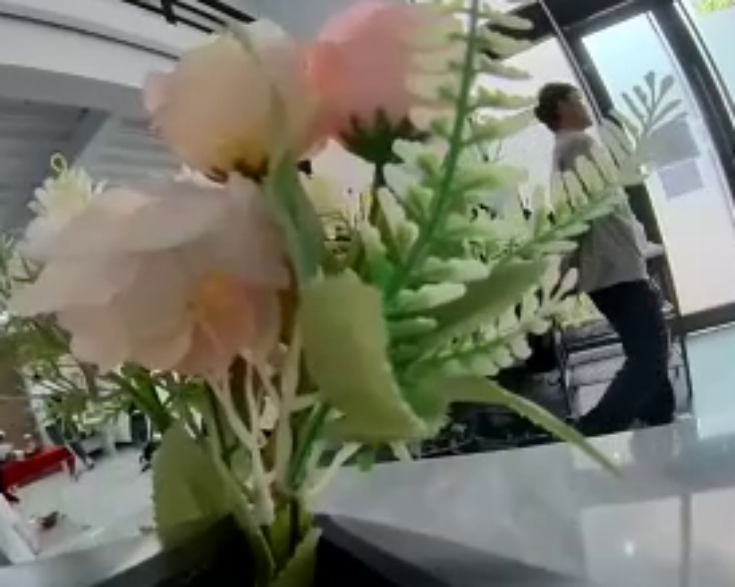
depth to the spot at [20, 25]: 123 cm
Distance (the spot at [20, 25], the spot at [17, 170]): 140 cm
nearest to cam (the spot at [583, 79]|the spot at [46, 140]): The spot at [46, 140]
nearer item, the spot at [14, 54] vs the spot at [22, 124]: The spot at [14, 54]
closest between the spot at [629, 545] and the spot at [17, 170]: The spot at [629, 545]
Euclidean distance the spot at [14, 54] to the spot at [46, 140]: 112 cm
